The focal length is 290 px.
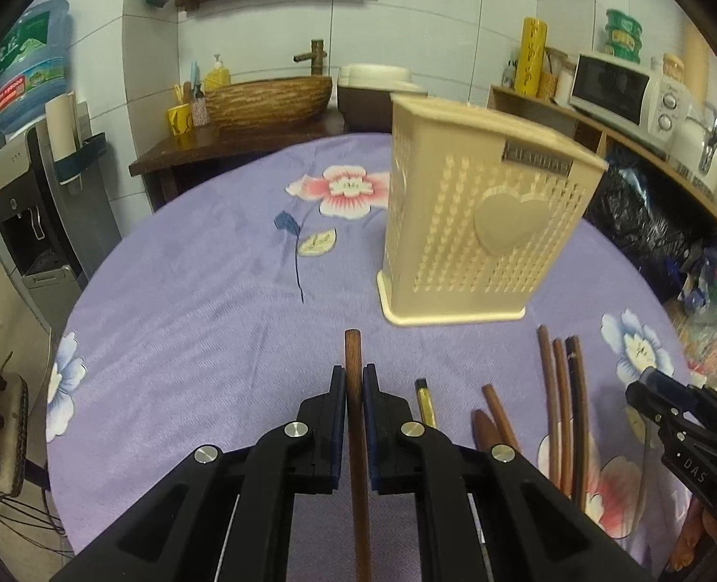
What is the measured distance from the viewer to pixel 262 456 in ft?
0.202

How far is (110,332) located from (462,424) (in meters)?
0.293

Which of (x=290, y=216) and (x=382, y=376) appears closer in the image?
(x=382, y=376)

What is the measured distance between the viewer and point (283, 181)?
389 mm

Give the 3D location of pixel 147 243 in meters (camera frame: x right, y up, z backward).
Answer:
(-0.253, 0.059, -0.280)

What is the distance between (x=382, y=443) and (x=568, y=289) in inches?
12.02

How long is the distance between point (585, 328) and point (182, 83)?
52.15 inches

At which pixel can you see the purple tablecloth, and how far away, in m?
(201, 313), 0.214 m

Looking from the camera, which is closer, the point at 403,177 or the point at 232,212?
the point at 403,177

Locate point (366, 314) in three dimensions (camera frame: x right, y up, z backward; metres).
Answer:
(0.006, -0.018, -0.226)

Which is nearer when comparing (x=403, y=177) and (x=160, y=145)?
(x=403, y=177)

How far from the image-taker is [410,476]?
6.1cm

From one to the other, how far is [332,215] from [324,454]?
29.1 centimetres

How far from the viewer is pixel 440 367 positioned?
19.6 cm

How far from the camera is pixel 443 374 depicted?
7.56 inches

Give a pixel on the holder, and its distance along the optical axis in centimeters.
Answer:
(481,218), 15.4 centimeters

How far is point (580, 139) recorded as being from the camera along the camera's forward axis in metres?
0.725

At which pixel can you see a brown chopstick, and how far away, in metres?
[355,436], 0.113 metres

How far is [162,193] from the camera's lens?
72.1cm

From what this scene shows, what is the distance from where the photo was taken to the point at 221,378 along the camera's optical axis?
17.6 centimetres
